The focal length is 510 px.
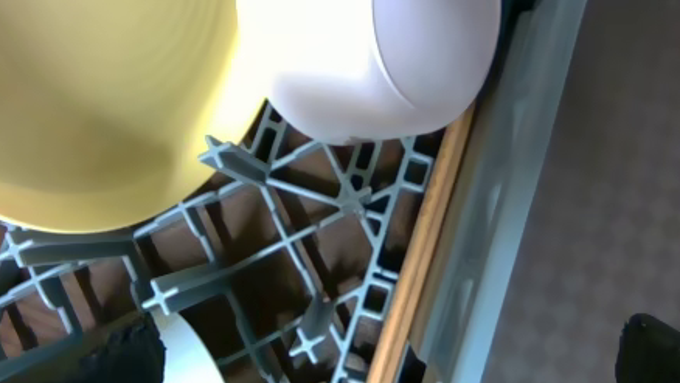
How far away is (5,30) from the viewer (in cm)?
15.6

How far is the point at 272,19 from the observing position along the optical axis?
177mm

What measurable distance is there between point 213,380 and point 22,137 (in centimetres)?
10.4

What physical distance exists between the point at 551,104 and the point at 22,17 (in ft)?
0.57

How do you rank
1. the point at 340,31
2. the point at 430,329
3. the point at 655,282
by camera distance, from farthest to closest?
the point at 655,282, the point at 430,329, the point at 340,31

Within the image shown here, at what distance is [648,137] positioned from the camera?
265mm

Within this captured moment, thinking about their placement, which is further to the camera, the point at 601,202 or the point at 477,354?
the point at 601,202

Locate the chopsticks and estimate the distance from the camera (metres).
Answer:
(419, 258), 0.246 metres

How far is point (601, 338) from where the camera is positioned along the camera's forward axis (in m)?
0.26

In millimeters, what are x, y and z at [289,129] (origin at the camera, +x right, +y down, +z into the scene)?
(-26, -33, 264)

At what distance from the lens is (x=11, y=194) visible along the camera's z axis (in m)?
0.15

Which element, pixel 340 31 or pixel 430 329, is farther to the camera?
pixel 430 329

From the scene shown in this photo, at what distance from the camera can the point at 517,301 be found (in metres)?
0.26

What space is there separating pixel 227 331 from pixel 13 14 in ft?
0.56

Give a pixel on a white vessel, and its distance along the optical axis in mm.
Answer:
(367,10), 160 mm

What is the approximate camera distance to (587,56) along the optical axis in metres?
0.27

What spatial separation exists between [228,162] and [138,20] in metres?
0.06

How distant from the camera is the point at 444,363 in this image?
184mm

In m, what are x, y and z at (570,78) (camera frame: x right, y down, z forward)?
(0.129, -0.063, 0.269)
